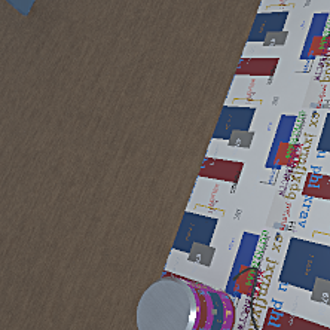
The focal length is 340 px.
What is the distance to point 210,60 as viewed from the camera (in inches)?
68.56

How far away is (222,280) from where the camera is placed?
17.35 inches

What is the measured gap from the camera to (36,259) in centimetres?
184.0

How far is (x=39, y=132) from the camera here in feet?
7.49

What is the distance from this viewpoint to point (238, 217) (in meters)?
0.47

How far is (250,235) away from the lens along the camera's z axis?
0.44m

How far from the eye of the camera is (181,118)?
1686 millimetres

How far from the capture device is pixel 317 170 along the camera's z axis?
42.8 centimetres

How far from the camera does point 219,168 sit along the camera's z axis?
520 millimetres
